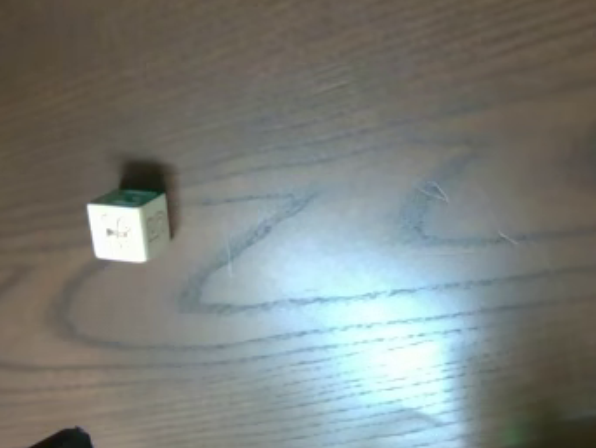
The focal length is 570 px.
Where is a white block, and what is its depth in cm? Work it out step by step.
Position in the image: (128, 213)
Endpoints: (91, 230), (167, 222)
Apparent span = sqrt((167 - 91)^2 + (230 - 222)^2) = 76 px
Physical span ≈ 3.8 cm
Distance from the camera = focal length * physical span / apparent span = 570 * 3.8 / 76 = 28.5 cm
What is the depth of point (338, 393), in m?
0.34
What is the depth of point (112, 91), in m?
0.29
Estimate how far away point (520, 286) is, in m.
0.30
